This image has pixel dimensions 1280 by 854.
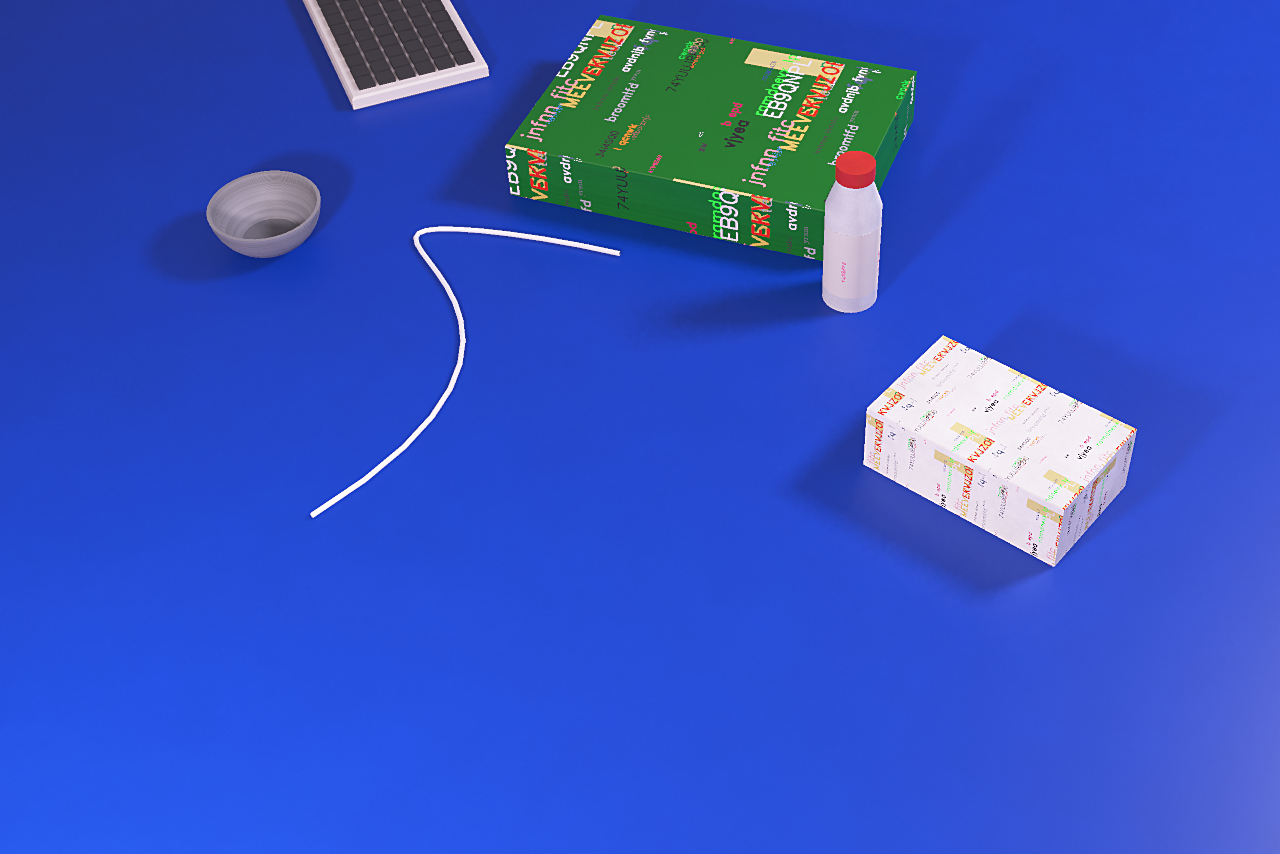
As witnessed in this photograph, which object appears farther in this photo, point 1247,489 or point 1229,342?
point 1229,342

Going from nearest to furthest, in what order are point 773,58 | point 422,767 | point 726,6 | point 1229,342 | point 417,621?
point 422,767, point 417,621, point 1229,342, point 773,58, point 726,6

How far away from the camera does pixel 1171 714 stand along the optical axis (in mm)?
1162

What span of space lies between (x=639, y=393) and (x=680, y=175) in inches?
8.29

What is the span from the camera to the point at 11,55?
1.762 meters

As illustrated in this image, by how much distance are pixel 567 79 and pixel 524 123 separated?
7.2 cm

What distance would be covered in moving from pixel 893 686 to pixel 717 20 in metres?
0.798

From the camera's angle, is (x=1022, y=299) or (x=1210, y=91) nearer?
(x=1022, y=299)

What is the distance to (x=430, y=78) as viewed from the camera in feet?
5.507

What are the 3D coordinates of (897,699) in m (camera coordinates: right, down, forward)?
(0.167, 0.176, 1.180)

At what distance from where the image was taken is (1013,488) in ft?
4.040

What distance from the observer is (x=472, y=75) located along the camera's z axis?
1.691m

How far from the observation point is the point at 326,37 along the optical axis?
1.734m

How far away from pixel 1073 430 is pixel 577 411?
1.206 feet

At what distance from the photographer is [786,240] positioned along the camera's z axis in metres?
1.490

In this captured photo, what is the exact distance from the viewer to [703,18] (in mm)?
1753

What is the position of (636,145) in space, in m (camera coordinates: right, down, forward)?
(-0.003, -0.236, 1.526)
